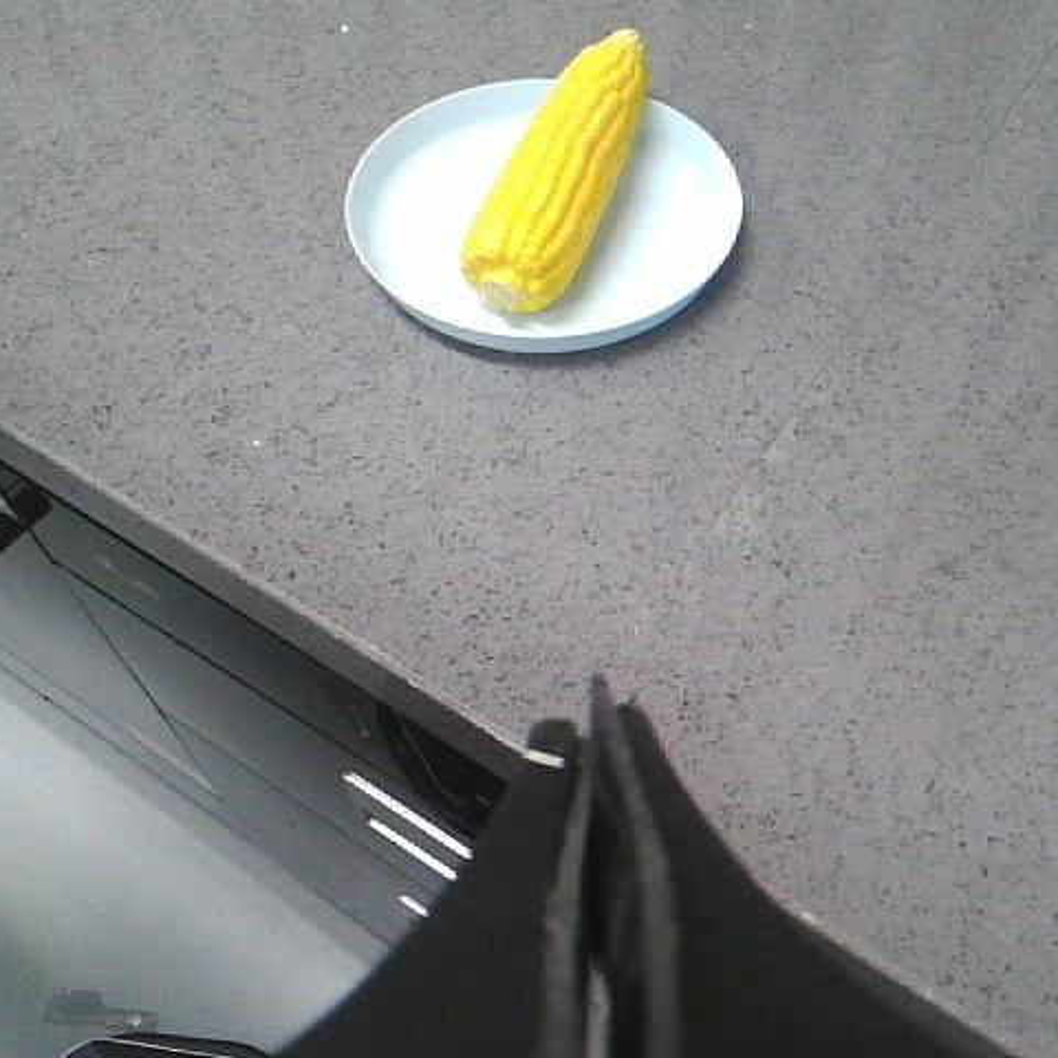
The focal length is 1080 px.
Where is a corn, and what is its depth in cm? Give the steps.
Location: (556, 168)
Edge pixels: (517, 143), (613, 197)
Apparent span = √((613 - 517)² + (197 - 143)²) = 110 px
Physical span ≈ 4.9 cm
Distance = focal length × physical span / apparent span = 1080 × 4.9 / 110 = 48.1 cm
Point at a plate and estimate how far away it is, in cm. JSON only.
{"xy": [675, 221], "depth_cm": 51.8}
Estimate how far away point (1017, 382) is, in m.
0.465
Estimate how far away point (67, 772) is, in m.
1.267
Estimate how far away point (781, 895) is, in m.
0.339
